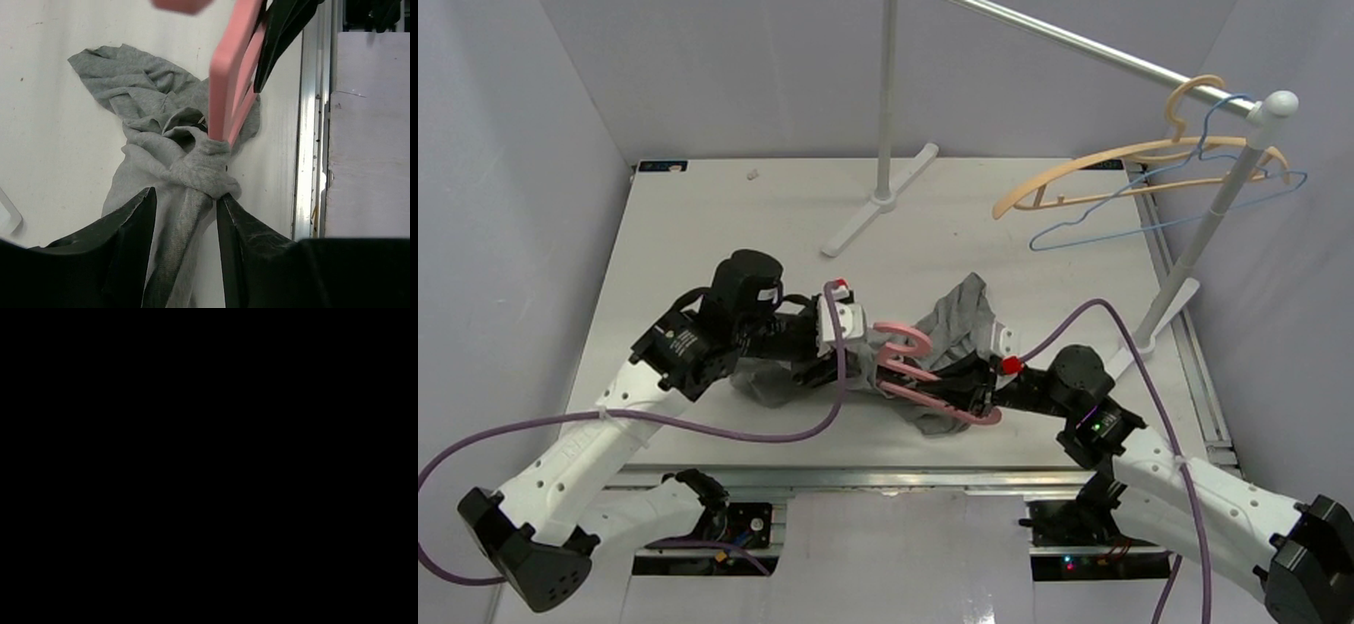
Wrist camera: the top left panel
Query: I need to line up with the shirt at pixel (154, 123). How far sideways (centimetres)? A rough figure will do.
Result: 5 centimetres to the left or so.
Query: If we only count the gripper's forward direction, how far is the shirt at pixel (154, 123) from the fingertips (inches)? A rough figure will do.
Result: Still 8 inches.
